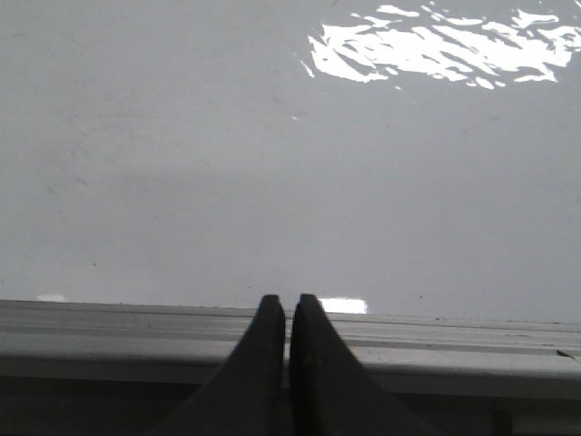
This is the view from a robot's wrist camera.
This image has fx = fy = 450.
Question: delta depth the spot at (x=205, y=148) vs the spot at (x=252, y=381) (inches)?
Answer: about 4.3 inches

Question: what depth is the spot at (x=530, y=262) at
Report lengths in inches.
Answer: about 7.0 inches

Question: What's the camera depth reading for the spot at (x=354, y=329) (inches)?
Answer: about 6.8 inches

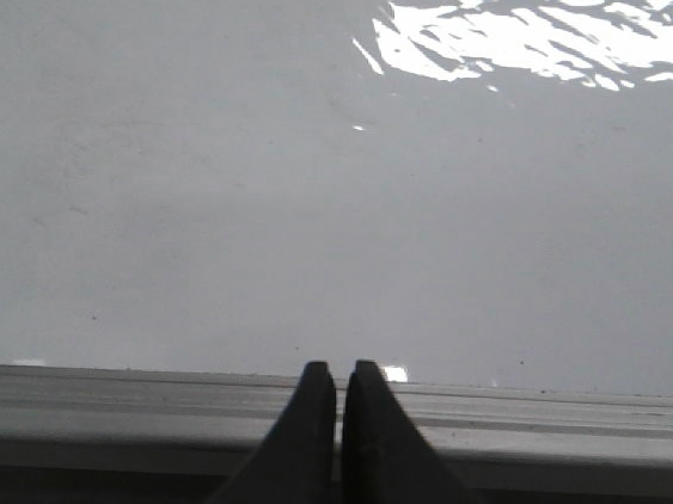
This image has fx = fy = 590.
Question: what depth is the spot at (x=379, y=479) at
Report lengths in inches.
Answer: about 3.0 inches

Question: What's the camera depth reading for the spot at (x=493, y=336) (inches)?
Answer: about 7.0 inches

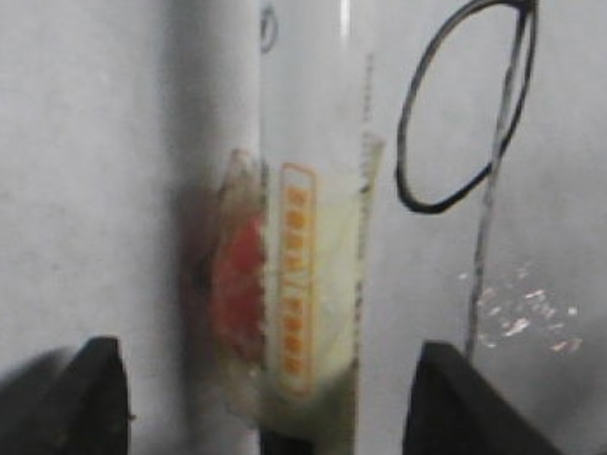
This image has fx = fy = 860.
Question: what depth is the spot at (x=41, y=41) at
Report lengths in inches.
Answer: about 4.4 inches

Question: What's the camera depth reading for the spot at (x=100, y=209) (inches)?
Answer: about 4.9 inches

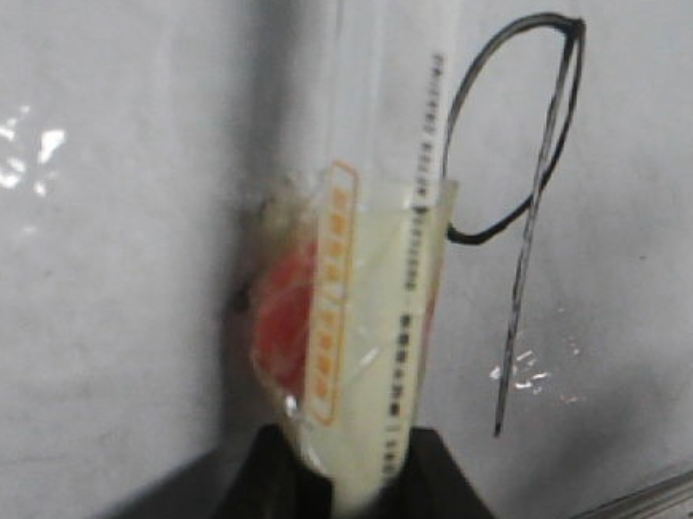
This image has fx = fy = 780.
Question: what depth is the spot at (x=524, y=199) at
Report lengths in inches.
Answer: about 6.3 inches

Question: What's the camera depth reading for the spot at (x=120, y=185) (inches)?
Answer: about 4.1 inches

